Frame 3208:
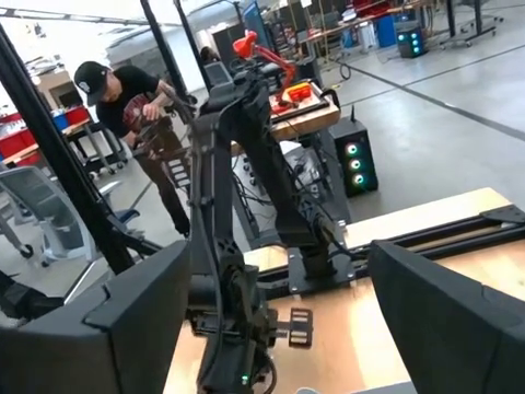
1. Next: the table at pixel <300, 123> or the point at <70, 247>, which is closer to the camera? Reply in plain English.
The table at pixel <300, 123> is nearer the lens.
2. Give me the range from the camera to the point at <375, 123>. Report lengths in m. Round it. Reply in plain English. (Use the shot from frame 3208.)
Its depth is about 3.8 m.
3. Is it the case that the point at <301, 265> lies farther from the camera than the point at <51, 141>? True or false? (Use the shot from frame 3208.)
true
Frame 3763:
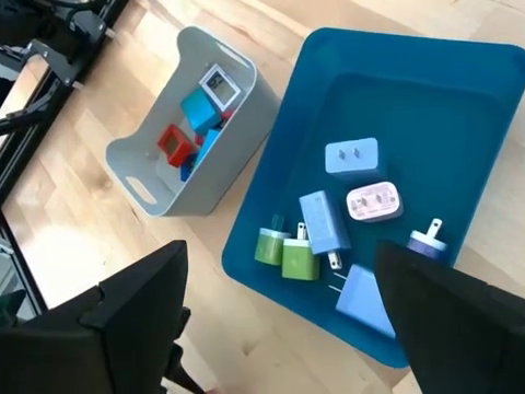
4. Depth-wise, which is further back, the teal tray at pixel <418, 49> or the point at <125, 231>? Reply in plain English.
The more distant is the point at <125, 231>.
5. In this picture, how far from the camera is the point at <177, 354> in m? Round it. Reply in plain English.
Depth: 0.3 m.
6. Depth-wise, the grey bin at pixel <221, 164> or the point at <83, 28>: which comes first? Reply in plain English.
The grey bin at pixel <221, 164>, it seems.
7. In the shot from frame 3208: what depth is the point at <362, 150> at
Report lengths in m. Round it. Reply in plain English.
I'd estimate 2.5 m.
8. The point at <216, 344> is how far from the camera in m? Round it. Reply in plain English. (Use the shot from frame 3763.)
It's 0.4 m away.
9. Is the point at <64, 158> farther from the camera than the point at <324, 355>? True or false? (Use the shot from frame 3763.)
true
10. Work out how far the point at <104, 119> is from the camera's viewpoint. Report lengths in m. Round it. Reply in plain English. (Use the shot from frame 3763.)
Somewhere near 0.6 m.
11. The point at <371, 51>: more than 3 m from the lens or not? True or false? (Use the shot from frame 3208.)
true
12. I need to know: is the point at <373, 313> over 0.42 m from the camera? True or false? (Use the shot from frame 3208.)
true
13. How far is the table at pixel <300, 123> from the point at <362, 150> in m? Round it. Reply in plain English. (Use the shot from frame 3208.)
Best guess: 0.9 m.
